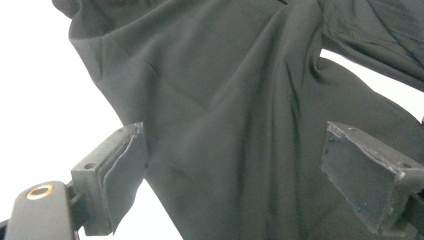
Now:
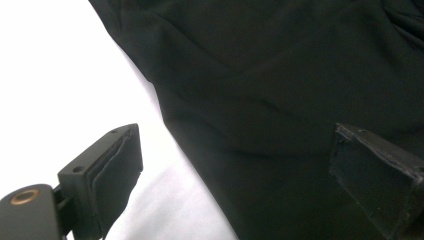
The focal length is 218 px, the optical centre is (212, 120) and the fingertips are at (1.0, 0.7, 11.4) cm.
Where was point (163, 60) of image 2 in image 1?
[143, 103]
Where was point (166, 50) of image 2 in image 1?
[146, 93]
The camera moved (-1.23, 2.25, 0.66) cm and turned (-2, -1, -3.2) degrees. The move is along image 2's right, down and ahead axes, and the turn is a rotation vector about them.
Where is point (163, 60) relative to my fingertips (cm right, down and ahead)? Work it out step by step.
Match in image 1: (143, 103)
Lens distortion: small
With the camera's turn undone = (143, 103) rotated by (2, 1, 3.2) degrees = (148, 92)
Parallax in y = 92 - 60 = 32 px
Pixels from centre = 92 - 120 = -28 px
Depth = (focal length * move down - pixels from centre * move ahead) / parallax = (218 * 2.25 - (-28) * 0.66) / 32 = (490.5 - (-18.48)) / 32 = 508.98 / 32 = 15.9 cm
Right of the camera = (x - centre x) * depth / focal length = (163 - 212) * 15.9 / 218 = -3.6 cm
Down from the camera = (y - centre y) * depth / focal length = (60 - 120) * 15.9 / 218 = -4.4 cm
Offset = (right, down, depth) - fingertips = (-3.6, -4.4, 15.9) - (1.0, 0.7, 11.4) = (-4.6, -5.1, 4.5) cm
Between the fingers? no
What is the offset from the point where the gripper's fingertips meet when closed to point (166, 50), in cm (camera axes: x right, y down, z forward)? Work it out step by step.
Match in image 1: (146, 93)
Lens distortion: small
With the camera's turn undone = (146, 93) rotated by (2, 1, 3.2) degrees = (152, 82)
Parallax in y = 82 - 50 = 32 px
Pixels from centre = 82 - 120 = -38 px
Depth = (focal length * move down - pixels from centre * move ahead) / parallax = (218 * 2.25 - (-38) * 0.66) / 32 = (490.5 - (-25.08)) / 32 = 515.58 / 32 = 16.1 cm
Right of the camera = (x - centre x) * depth / focal length = (166 - 212) * 16.1 / 218 = -3.4 cm
Down from the camera = (y - centre y) * depth / focal length = (50 - 120) * 16.1 / 218 = -5.2 cm
Offset = (right, down, depth) - fingertips = (-3.4, -5.2, 16.1) - (1.0, 0.7, 11.4) = (-4.4, -5.9, 4.7) cm
Between the fingers? no
